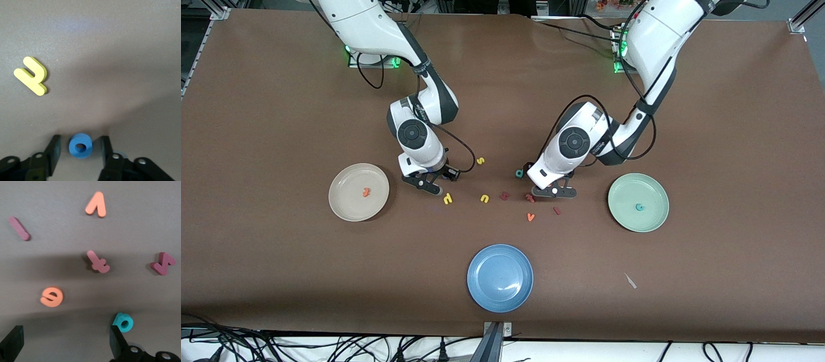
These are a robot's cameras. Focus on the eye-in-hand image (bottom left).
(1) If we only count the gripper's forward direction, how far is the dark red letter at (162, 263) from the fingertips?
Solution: Approximately 2.2 centimeters
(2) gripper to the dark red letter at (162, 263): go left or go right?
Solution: Right
